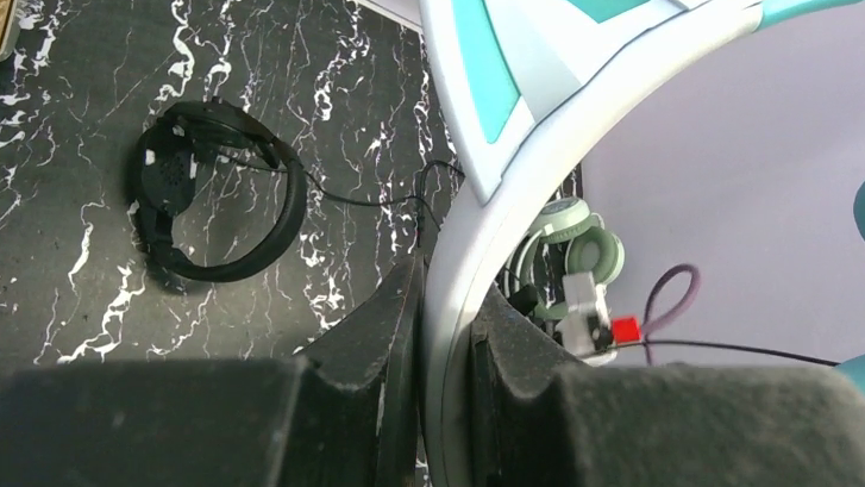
Moving the sage-green headphones near column 566, row 223 toward the black headphones near column 206, row 128: is that a move to the left or to the right in this view?

left

Is the black headphones near column 206, row 128 thinner than 140 mm across? Write 1 for yes and 0 for no.

0

The sage-green headphones near column 566, row 223 won't move. To reach it, does the black headphones near column 206, row 128 go up or down in the image?

down

Seen from the camera, does the black headphones near column 206, row 128 appear farther or closer than the sage-green headphones near column 566, row 223?

closer

